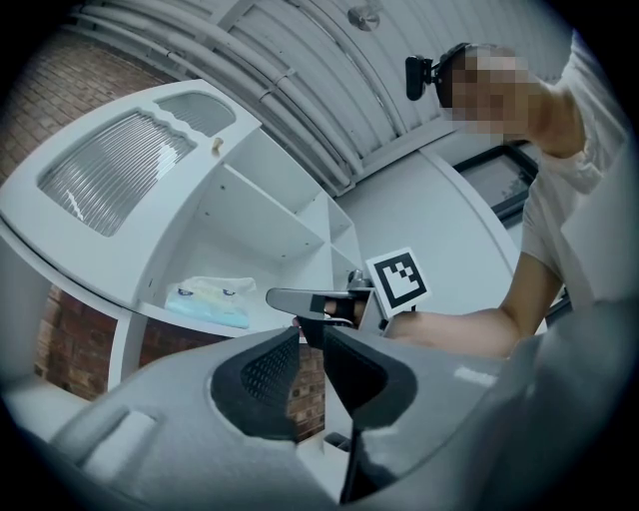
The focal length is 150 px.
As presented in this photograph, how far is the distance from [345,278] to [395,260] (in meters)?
0.60

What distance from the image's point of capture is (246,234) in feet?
1.60

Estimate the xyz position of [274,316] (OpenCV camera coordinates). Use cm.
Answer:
(-15.8, 23.6, 52.4)

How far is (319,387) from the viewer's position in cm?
60.1

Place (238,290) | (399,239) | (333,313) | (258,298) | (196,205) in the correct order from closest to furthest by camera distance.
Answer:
1. (333,313)
2. (238,290)
3. (196,205)
4. (258,298)
5. (399,239)

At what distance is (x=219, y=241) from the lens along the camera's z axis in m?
0.46

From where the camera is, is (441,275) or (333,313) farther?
(441,275)

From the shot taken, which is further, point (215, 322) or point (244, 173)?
point (244, 173)

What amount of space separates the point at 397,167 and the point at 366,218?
25.66 inches

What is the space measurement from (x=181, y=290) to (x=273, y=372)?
208 millimetres

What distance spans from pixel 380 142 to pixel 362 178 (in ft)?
1.49

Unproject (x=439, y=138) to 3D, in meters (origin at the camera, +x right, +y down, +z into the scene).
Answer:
(1.218, -1.143, 1.023)

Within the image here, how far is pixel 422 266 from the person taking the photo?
81.3 centimetres

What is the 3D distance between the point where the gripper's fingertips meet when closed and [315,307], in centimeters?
5.2

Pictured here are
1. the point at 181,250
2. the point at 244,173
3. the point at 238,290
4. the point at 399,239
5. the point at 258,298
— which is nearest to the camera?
the point at 238,290

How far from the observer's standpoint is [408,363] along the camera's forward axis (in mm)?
54

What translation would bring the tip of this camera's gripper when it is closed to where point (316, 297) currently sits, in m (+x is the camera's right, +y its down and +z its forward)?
(-0.009, -0.004, 0.052)

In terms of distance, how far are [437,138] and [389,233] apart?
3.761 ft

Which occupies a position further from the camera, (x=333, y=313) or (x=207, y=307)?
(x=207, y=307)

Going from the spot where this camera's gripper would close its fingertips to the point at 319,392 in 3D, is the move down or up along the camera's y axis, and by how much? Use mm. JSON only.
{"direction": "down", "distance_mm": 640}

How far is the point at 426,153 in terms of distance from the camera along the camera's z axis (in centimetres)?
107.8

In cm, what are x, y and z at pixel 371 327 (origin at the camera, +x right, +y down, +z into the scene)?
(5.4, 7.3, 13.5)

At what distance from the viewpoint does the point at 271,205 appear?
1.276ft

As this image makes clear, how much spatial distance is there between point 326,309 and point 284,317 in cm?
43.5

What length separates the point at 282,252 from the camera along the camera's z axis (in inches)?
22.74

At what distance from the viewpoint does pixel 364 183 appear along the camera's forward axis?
57.97 inches

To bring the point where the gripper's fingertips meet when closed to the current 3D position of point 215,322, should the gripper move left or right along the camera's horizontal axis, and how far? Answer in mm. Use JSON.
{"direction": "left", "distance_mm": 158}
